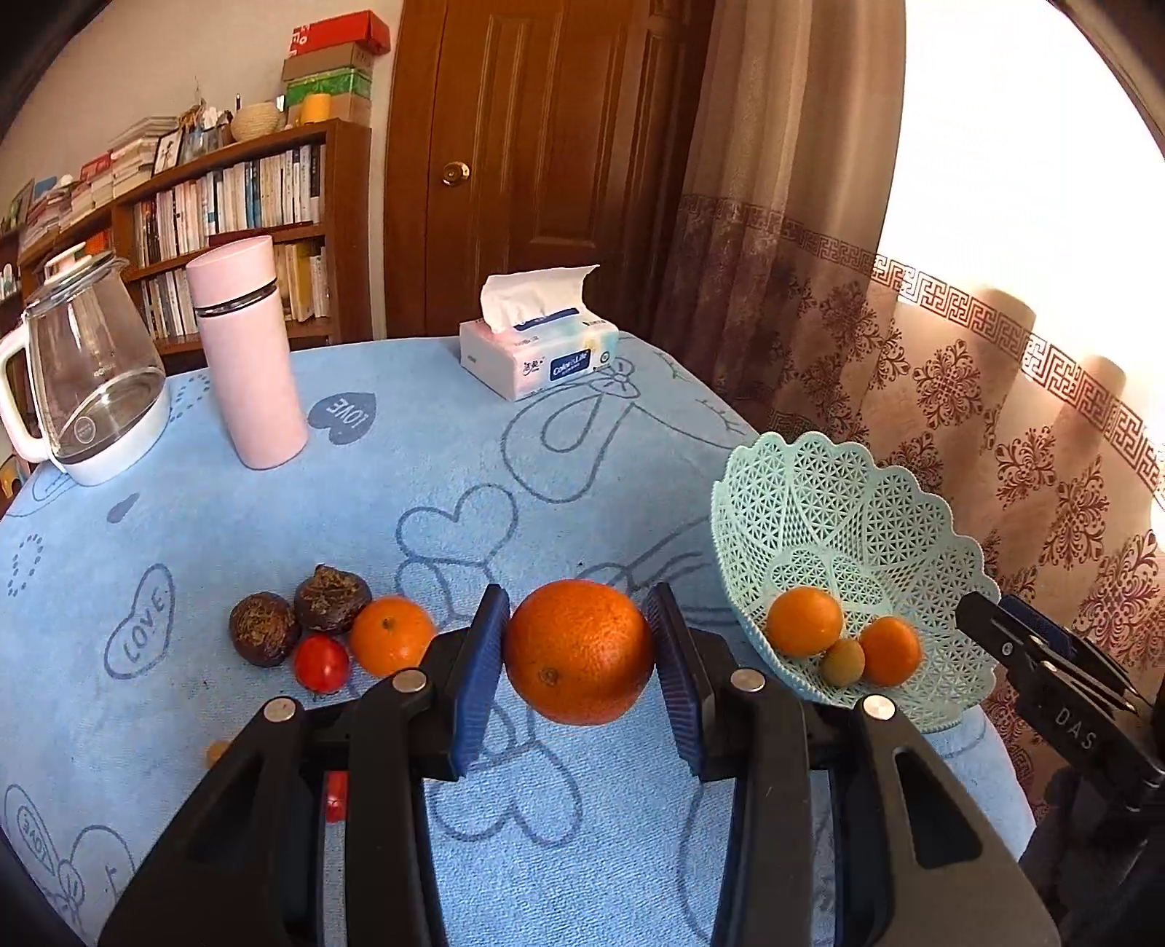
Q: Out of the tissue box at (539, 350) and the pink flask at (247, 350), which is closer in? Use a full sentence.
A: Of the tissue box at (539, 350) and the pink flask at (247, 350), the one in front from the camera's view is the pink flask.
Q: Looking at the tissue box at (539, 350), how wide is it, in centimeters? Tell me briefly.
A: Width-wise, the tissue box at (539, 350) comes in at 12.8 cm.
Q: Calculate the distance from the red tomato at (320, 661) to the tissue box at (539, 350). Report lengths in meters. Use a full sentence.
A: As the crow flies, the red tomato at (320, 661) to the tissue box at (539, 350) is 0.286 m.
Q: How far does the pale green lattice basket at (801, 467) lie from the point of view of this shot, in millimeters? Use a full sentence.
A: From the viewpoint of this photo, the pale green lattice basket at (801, 467) is 286 mm away.
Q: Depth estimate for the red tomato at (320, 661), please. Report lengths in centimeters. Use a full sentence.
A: In this image, the depth of the red tomato at (320, 661) is roughly 16.0 cm.
